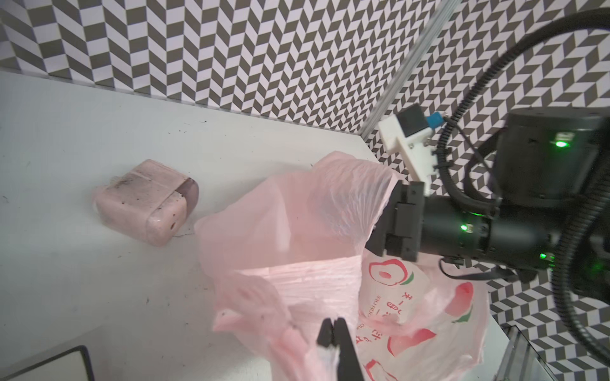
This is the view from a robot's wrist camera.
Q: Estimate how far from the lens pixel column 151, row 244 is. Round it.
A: 0.26 m.
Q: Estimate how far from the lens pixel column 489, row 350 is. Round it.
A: 0.45 m.
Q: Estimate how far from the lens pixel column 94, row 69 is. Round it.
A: 0.35 m.
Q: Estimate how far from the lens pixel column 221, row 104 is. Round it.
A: 0.50 m.
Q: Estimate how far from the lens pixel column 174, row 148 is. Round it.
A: 0.36 m.
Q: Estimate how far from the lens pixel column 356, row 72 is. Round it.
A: 0.62 m.
